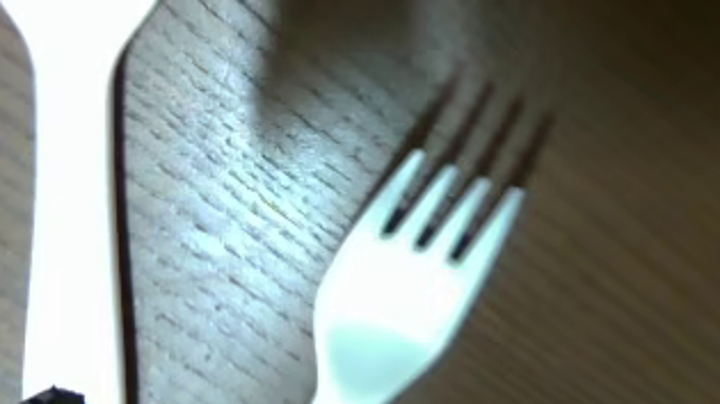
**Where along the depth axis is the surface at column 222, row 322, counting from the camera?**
14.8cm

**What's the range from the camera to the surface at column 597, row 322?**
13.3cm

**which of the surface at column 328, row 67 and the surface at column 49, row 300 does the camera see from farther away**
the surface at column 49, row 300

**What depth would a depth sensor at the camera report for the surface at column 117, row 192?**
13.6cm

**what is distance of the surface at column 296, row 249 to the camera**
13.6cm

